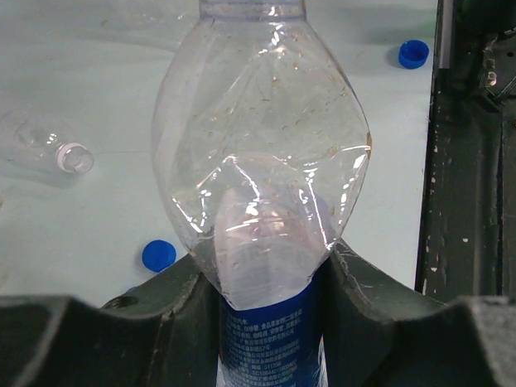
Would the round blue plastic cap located at [413, 55] need a longer hook than the bottle located at [262, 137] to pull it in to the camera?
Yes
Of the round blue plastic cap located at [413, 55] or the bottle located at [262, 137], which would a right-moving sweep hit last?
The round blue plastic cap
Would a stick that only spans the distance from the camera to the round blue plastic cap located at [413, 55] be long enough to touch the bottle located at [262, 137] from the camera?
Yes
